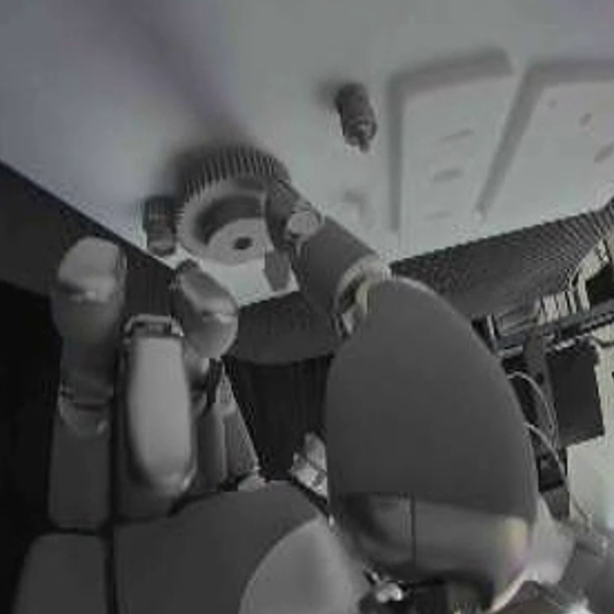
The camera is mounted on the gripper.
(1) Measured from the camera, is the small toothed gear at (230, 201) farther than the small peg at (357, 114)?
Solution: Yes
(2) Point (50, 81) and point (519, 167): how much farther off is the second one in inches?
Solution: 3.5 inches
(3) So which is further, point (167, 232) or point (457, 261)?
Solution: Point (457, 261)
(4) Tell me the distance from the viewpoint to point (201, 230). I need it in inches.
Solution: 5.4 inches
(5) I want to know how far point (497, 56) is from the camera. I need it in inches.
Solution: 3.7 inches
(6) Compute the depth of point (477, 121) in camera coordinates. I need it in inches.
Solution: 4.6 inches
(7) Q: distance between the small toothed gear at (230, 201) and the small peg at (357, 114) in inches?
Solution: 2.4 inches
